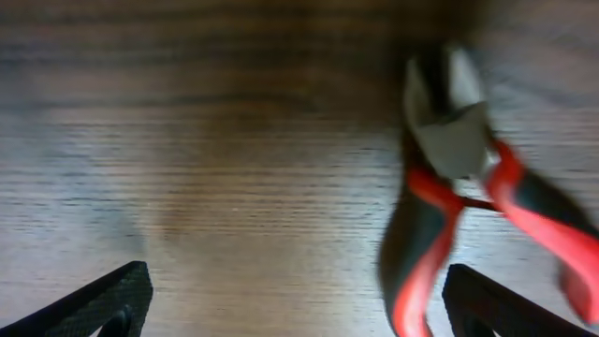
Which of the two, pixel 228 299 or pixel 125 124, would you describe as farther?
pixel 228 299

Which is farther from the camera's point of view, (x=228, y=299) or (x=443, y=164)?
(x=228, y=299)

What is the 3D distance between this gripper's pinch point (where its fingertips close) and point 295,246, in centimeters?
1.0

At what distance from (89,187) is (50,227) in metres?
0.026

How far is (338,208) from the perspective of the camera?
0.290ft

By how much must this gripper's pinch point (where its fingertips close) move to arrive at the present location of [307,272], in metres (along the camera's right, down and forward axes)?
(0.004, 0.001, 0.010)

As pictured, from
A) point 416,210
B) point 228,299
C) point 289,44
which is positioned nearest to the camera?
point 289,44

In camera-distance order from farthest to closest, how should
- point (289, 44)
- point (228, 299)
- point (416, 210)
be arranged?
point (228, 299) → point (416, 210) → point (289, 44)

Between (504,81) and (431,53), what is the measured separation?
0.73 inches

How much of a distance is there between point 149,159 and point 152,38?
0.104 ft

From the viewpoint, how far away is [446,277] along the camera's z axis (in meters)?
0.095

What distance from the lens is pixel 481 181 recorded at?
7.8 cm

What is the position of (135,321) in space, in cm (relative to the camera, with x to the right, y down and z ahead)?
(-4.6, 4.4, 8.6)

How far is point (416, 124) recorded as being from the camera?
0.071 metres

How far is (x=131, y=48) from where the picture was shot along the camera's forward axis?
0.066 metres

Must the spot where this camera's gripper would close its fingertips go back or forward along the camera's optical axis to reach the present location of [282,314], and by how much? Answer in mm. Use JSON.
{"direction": "forward", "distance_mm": 24}

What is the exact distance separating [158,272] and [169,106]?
6.5cm

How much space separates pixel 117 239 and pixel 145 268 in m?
0.016

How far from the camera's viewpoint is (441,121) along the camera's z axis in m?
0.070

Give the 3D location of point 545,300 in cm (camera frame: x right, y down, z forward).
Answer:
(8.9, 4.7, 10.7)

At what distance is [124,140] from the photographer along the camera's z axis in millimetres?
79

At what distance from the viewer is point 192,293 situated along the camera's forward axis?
4.47 inches

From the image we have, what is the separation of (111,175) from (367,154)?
7.1 cm

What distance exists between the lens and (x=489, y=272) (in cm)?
10.1

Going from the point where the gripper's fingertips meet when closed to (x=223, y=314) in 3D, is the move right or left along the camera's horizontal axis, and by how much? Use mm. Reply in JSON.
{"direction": "left", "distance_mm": 29}

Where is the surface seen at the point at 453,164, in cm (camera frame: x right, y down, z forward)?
(3.9, -0.1, 7.5)

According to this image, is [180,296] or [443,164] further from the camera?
[180,296]
